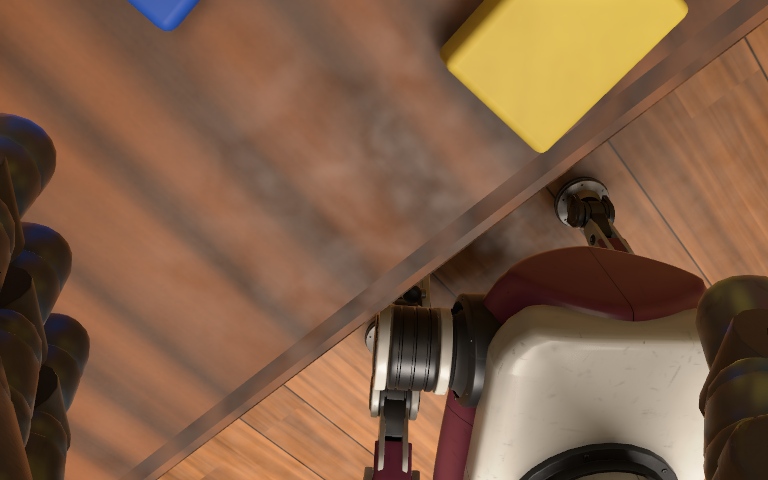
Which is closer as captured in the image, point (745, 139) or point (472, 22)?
point (472, 22)

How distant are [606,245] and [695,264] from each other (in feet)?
1.097

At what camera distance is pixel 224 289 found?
12.53 inches

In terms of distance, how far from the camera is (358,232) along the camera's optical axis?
0.309m

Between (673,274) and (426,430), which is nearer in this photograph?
(673,274)

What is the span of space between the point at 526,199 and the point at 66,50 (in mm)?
213

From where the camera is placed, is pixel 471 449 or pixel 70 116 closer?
pixel 70 116

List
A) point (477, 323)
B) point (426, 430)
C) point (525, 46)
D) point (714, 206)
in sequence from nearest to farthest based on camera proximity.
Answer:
1. point (525, 46)
2. point (477, 323)
3. point (714, 206)
4. point (426, 430)

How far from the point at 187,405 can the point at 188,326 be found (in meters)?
0.054

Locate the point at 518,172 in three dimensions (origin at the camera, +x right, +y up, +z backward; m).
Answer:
(0.064, 0.032, -0.300)

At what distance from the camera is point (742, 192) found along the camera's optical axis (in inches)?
45.71

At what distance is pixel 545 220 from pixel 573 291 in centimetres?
54.4

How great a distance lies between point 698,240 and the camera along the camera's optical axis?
120.3 cm

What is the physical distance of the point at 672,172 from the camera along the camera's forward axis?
3.712 feet

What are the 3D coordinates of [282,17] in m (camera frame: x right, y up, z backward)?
(-0.042, 0.091, -0.259)

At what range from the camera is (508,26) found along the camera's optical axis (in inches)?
9.58

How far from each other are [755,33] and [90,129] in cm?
108.3

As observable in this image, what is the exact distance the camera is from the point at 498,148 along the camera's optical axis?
0.293 metres

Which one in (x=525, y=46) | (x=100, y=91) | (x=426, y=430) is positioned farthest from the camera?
(x=426, y=430)

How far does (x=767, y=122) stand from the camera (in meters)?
1.099

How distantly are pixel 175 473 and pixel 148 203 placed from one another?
4.153 ft

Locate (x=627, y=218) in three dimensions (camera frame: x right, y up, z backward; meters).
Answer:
(0.449, 0.040, -1.169)

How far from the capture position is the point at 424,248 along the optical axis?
1.035 ft
